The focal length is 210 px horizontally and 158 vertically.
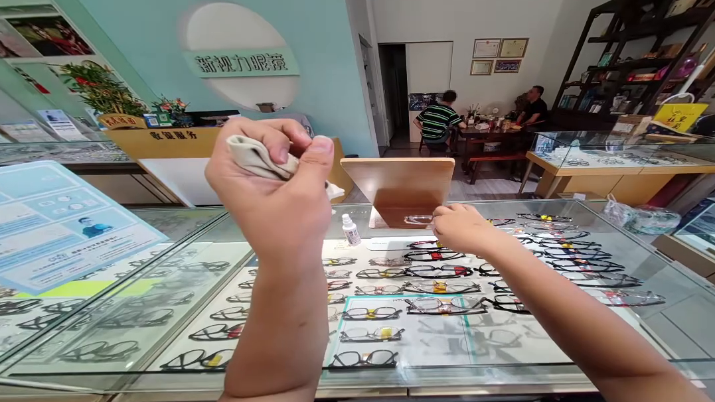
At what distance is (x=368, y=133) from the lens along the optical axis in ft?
9.130

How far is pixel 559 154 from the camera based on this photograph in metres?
1.321

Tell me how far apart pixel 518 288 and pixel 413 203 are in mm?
355

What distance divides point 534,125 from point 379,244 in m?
3.361

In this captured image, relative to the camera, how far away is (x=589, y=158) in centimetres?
121.1

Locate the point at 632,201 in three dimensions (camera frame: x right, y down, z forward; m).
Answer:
(2.250, -0.005, 1.207)

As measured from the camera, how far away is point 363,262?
2.375ft

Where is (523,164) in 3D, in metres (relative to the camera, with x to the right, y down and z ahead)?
(1.860, -0.562, 2.013)

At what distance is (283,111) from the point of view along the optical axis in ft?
9.511

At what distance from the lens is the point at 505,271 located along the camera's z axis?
0.708 feet

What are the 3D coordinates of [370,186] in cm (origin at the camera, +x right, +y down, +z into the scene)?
(18.4, -25.1, 285.1)

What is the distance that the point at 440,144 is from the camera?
266.0 centimetres

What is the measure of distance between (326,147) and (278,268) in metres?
0.123

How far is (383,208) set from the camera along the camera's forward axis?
0.571m

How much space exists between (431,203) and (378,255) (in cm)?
34.2

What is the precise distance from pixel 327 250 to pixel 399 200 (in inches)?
16.60

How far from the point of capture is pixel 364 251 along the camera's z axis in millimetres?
771
